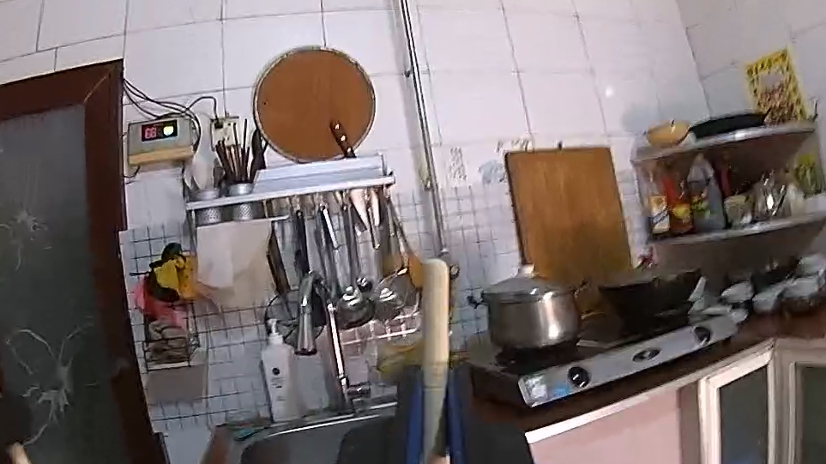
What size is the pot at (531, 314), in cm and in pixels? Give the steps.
Real size ~ 22.4 cm
Edge pixels: (488, 318), (574, 298)
Size in the image = sqrt((574 - 488)**2 + (318 - 298)**2) = 88 px
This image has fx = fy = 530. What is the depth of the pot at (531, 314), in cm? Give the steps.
Distance = focal length * real size / size in the image = 530 * 22.4 / 88 = 134.9 cm
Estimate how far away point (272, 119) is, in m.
1.490
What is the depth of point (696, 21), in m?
2.007
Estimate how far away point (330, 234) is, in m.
1.459
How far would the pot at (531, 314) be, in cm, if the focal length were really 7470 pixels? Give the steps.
Distance = focal length * real size / size in the image = 7470 * 22.4 / 88 = 1901.5 cm
